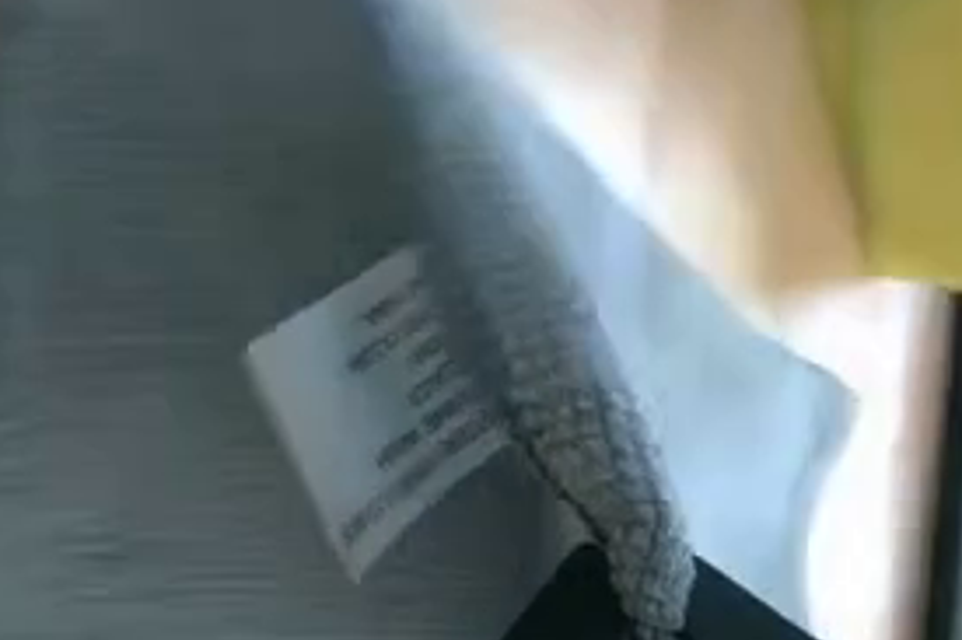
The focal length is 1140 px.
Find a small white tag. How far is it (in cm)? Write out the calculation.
Location: (372, 403)
Opposite edges: (325, 298), (426, 510)
Size in pixels = √((426 − 325)² + (510 − 298)²) = 235 px
True size ≈ 3.9 cm
Depth = focal length × true size ÷ size in pixels = 1140 × 3.9 ÷ 235 = 18.9 cm
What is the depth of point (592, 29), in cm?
25.3
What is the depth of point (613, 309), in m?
0.264
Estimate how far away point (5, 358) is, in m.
0.132
